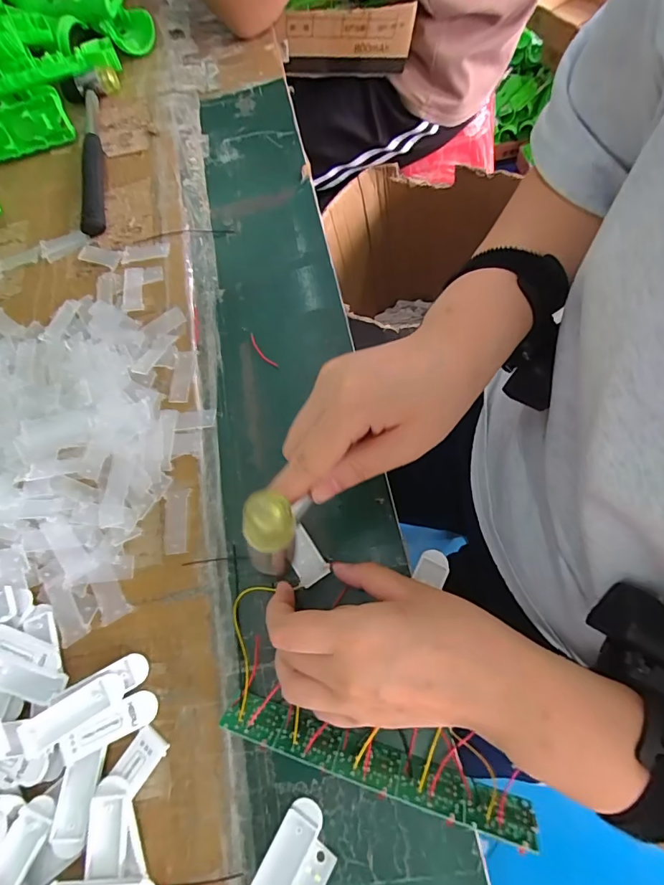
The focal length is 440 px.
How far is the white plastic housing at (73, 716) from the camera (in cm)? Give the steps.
Edge pixels: (19, 745), (124, 683)
Real size across the view ≈ 7.5 cm
Size in the image = sqrt((124 - 19)^2 + (745 - 683)^2) = 122 px
Depth = focal length * real size / size in the image = 440 * 7.5 / 122 = 27.0 cm
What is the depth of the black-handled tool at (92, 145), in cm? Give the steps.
Edge pixels: (82, 75), (103, 233)
Real size across the view ≈ 17.3 cm
Size in the image = sqrt((103 - 82)^2 + (233 - 75)^2) = 159 px
Depth = focal length * real size / size in the image = 440 * 17.3 / 159 = 47.9 cm
